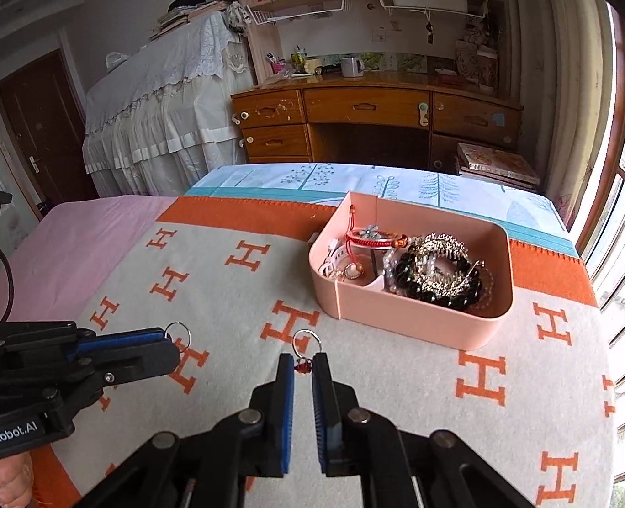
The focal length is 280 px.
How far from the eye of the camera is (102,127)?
144.4 centimetres

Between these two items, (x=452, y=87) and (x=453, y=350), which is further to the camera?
(x=452, y=87)

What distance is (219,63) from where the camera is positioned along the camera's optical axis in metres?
1.079

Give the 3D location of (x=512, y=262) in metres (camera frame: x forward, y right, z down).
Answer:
(0.261, 0.230, 0.003)

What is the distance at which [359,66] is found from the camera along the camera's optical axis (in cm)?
96.5

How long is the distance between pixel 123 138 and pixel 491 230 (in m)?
1.908

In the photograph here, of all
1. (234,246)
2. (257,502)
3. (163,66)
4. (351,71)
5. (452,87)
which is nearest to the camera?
(257,502)

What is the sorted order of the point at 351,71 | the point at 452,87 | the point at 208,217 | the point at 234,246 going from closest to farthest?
1. the point at 234,246
2. the point at 208,217
3. the point at 452,87
4. the point at 351,71

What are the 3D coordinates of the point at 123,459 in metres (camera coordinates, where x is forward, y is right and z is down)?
(0.154, -0.170, 0.177)

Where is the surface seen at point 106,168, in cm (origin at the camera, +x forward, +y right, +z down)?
(161.6, -152.6, -70.0)

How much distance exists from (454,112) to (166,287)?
1.022 meters

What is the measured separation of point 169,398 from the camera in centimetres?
20.2

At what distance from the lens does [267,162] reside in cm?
130.0

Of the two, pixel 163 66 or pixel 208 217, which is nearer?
pixel 208 217

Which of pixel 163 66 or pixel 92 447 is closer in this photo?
pixel 92 447

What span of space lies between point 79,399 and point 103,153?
2177mm

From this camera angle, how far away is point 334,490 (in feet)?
0.450

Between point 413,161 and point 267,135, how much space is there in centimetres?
70.3

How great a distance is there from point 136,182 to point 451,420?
1942 millimetres

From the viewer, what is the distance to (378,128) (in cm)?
121.6

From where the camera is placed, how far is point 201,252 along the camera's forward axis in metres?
0.349

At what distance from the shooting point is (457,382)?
0.182 meters

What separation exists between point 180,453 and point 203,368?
0.184 m
